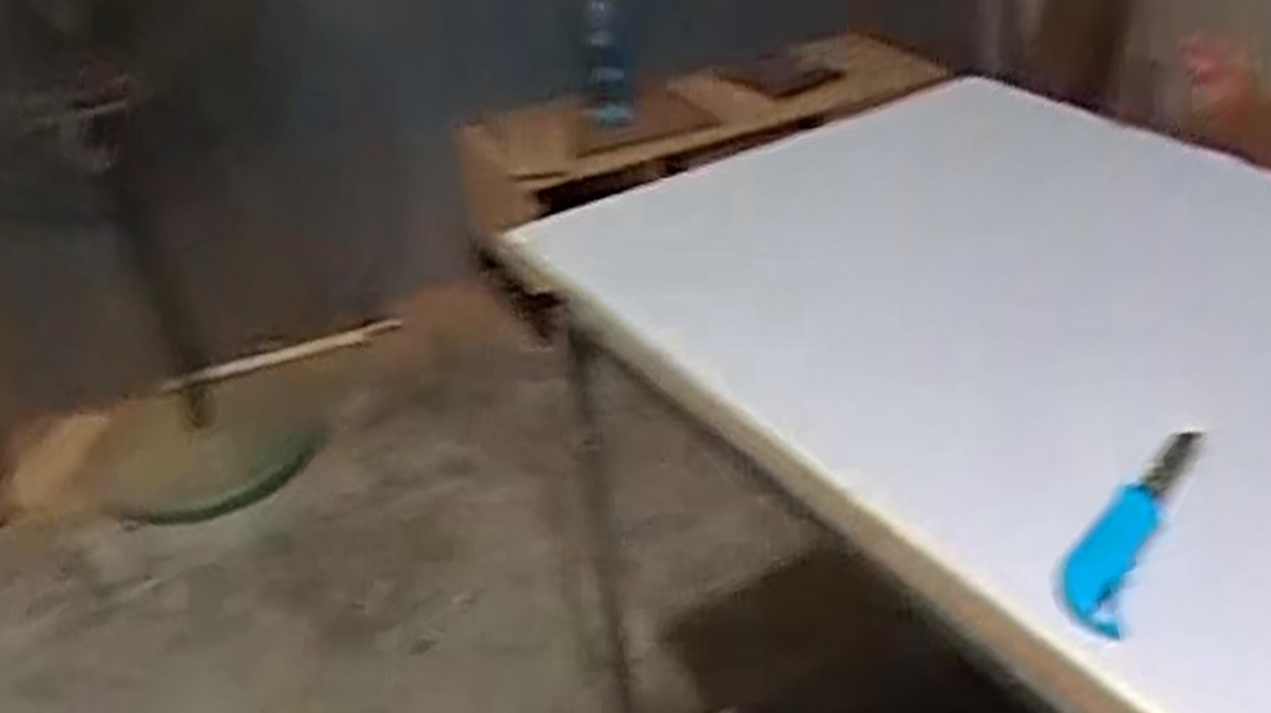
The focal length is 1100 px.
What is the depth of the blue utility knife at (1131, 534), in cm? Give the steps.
Edges: (1182, 431), (1097, 634)
Physical span across the view ≈ 14.7 cm
Apparent span = sqrt((1182 - 1097)^2 + (634 - 431)^2) = 220 px
Depth = focal length * physical span / apparent span = 1100 * 14.7 / 220 = 73.5 cm
